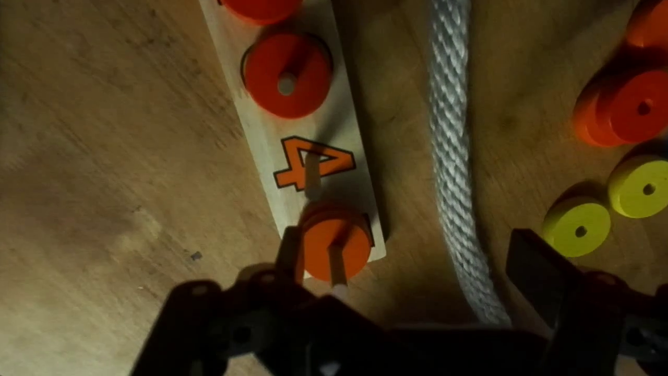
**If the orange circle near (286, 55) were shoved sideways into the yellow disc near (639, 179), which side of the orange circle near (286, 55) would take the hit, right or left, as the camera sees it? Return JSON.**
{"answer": "right"}

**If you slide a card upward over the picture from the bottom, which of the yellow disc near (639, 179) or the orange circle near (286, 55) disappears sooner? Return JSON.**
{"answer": "the yellow disc"}

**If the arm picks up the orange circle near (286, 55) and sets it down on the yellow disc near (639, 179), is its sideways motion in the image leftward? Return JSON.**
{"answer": "no"}

